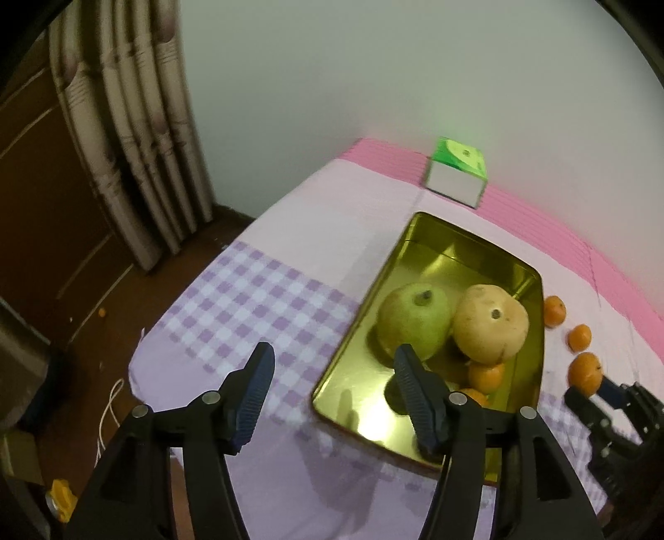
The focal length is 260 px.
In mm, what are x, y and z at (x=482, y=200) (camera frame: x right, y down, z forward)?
(271, -147, 387)

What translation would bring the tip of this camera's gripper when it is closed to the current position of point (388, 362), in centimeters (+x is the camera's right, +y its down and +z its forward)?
(4.9, 3.7, 8.5)

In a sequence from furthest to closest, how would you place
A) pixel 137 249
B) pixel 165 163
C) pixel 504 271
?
pixel 137 249 → pixel 165 163 → pixel 504 271

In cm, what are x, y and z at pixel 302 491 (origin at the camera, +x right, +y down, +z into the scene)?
(-2.4, 16.2, 14.7)

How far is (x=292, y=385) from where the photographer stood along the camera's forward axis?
0.200 meters

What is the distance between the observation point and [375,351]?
22.1cm

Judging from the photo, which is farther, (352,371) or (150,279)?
(150,279)

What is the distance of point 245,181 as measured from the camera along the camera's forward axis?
0.818 meters

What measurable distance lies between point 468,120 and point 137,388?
63.3cm

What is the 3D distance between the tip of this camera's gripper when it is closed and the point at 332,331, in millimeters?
102

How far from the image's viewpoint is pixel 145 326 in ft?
2.430

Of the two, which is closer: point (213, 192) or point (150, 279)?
point (150, 279)

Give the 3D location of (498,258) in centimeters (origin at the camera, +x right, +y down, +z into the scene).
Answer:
(19.3, -2.6, 25.2)

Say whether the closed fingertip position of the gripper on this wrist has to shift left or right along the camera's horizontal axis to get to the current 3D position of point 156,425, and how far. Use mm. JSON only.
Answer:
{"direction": "left", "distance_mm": 58}

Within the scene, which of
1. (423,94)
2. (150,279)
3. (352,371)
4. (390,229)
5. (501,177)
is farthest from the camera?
(150,279)

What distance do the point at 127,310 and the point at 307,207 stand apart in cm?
91.6

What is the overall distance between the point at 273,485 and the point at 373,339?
0.157m

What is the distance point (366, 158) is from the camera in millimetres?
433

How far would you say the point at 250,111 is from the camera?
22.87 inches

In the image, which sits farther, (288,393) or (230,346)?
(230,346)

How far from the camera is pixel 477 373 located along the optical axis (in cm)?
18.4

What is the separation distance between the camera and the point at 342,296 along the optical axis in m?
0.255

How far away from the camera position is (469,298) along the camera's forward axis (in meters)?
0.178

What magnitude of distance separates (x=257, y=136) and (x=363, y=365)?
700 millimetres

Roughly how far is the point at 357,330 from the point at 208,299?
0.153m

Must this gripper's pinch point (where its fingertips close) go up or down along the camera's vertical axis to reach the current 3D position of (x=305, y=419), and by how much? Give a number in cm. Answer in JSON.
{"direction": "down", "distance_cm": 7.6}

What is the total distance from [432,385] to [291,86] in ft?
2.136
